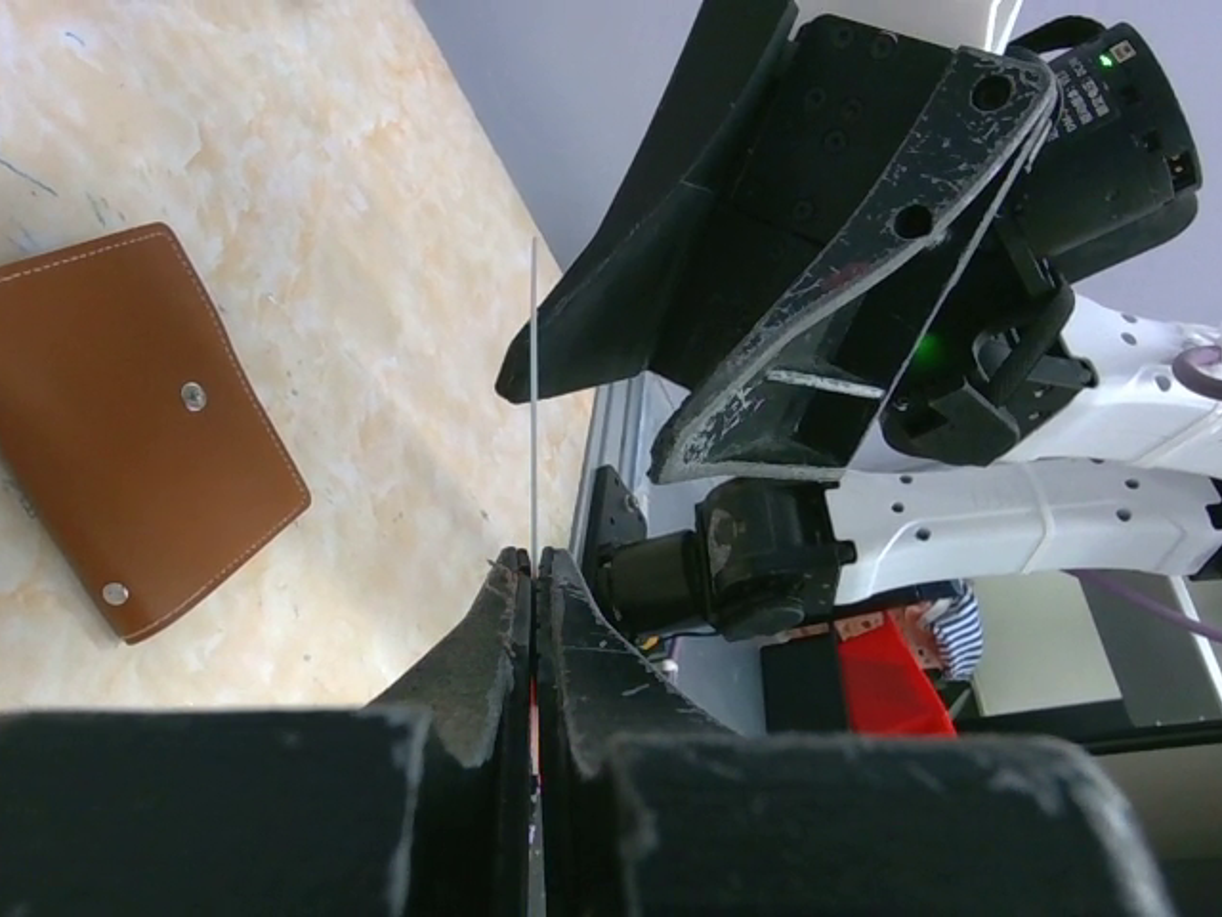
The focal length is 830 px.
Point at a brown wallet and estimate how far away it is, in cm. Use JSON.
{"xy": [79, 342], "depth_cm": 22.7}
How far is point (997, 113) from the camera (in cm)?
17.7
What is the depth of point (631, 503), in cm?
61.0
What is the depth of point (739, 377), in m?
0.161
